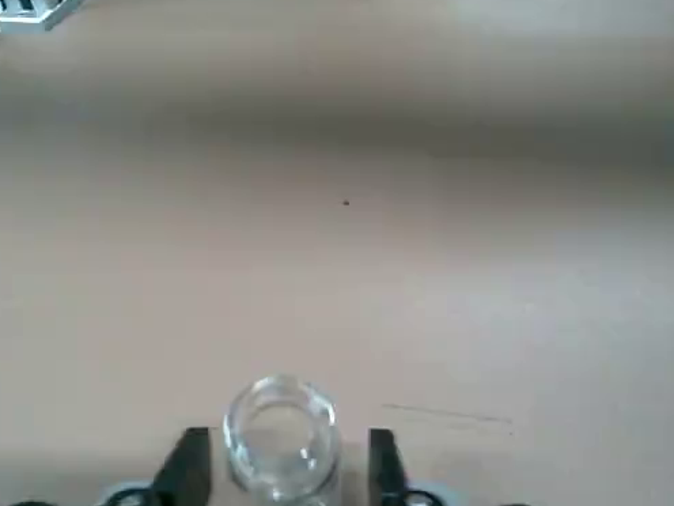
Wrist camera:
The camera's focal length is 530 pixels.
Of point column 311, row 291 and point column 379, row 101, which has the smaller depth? Point column 311, row 291
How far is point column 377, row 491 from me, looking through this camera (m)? Approx. 0.113 meters
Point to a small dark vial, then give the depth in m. This image doesn't seem to have a small dark vial in it.
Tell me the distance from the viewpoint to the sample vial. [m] Approx. 0.123 meters
